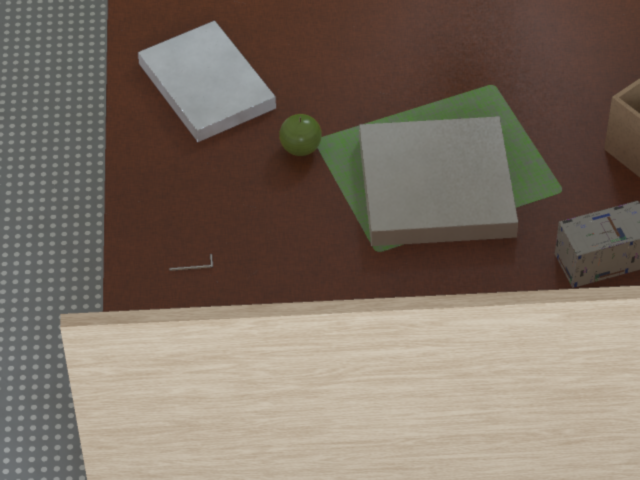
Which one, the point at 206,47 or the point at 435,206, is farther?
the point at 206,47

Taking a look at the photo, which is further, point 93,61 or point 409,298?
point 93,61

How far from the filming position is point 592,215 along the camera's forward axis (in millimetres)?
3018

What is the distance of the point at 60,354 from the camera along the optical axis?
376.4 centimetres

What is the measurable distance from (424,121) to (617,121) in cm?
30.3

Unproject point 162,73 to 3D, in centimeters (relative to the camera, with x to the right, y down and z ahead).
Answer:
(-25.6, -27.1, 328.1)

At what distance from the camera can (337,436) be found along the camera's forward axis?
2.688 m

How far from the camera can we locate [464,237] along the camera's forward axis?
10.110ft

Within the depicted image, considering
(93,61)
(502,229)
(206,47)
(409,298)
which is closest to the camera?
(409,298)

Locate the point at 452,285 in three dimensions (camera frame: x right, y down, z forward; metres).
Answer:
(0.199, 0.068, 3.034)

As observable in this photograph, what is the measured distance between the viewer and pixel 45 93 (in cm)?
419.2

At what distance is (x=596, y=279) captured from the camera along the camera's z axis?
303.2 cm

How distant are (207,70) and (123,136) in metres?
0.180

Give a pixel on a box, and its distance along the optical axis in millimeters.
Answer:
[206, 81], 3268 millimeters

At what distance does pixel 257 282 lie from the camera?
304.0 cm

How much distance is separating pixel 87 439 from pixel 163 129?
73.1 cm

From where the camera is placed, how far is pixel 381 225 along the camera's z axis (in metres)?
3.061

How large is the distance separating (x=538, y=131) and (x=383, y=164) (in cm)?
27.3
